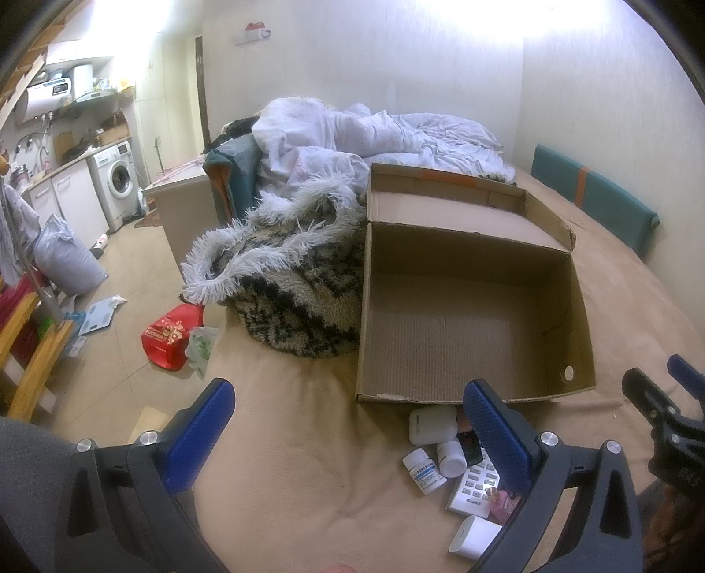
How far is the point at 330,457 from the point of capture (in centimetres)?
24.6

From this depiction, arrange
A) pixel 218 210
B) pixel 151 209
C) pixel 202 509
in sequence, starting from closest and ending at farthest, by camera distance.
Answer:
pixel 202 509, pixel 218 210, pixel 151 209

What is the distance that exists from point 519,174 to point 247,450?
1.731 metres

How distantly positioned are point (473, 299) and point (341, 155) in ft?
1.378

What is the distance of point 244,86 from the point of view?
1207 millimetres

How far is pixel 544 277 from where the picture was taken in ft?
1.094

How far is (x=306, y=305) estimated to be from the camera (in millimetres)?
329

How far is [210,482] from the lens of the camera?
0.692ft

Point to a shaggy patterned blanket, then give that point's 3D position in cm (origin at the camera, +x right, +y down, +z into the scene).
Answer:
(291,273), at (-7.7, -3.3, 34.4)

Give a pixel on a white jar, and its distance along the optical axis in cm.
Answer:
[429, 425], 25.6 cm

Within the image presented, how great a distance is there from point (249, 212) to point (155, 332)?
2.445ft

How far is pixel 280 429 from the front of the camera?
0.268 metres

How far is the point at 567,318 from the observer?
0.280m

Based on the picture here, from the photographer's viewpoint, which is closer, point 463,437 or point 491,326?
point 463,437

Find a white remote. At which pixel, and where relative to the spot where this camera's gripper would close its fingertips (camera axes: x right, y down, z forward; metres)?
(473,487), offset (0.123, 0.152, 0.072)

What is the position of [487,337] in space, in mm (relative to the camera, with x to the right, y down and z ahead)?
(190, 53, 339)

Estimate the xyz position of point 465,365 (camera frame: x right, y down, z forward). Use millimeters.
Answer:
(149, 85, 323)

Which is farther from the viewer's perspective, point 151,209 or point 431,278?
point 151,209

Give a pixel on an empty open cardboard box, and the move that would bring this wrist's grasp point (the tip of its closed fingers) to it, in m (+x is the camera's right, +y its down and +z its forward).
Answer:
(467, 317), offset (0.163, -0.010, 0.222)

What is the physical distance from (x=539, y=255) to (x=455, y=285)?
5.20 inches

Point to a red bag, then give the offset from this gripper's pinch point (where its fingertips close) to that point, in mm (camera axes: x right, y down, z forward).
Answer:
[169,337], offset (-663, 104, 701)

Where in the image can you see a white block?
(473, 535)

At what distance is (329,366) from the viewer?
33.4 cm
